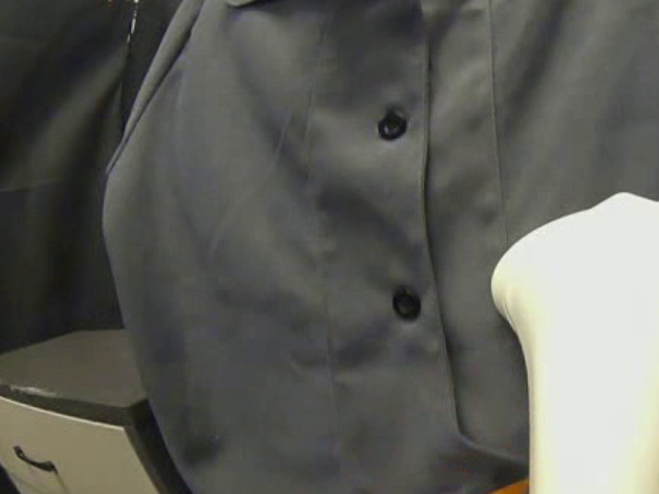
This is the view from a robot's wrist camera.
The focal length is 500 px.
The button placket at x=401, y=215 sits 24 cm from the camera.
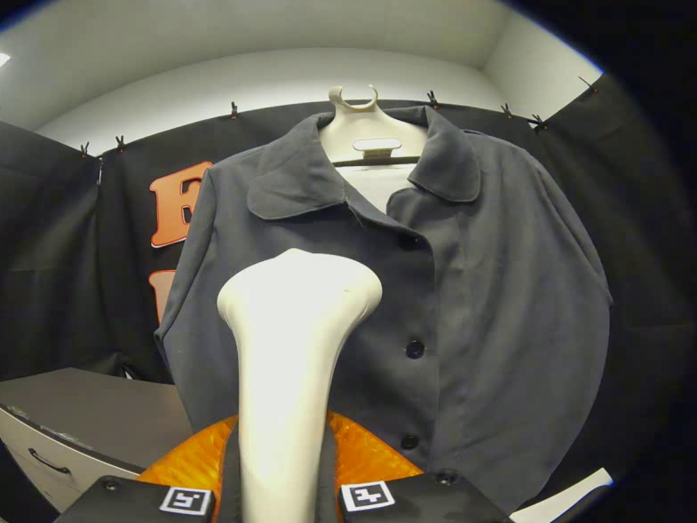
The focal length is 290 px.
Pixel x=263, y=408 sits 10 cm from the camera.
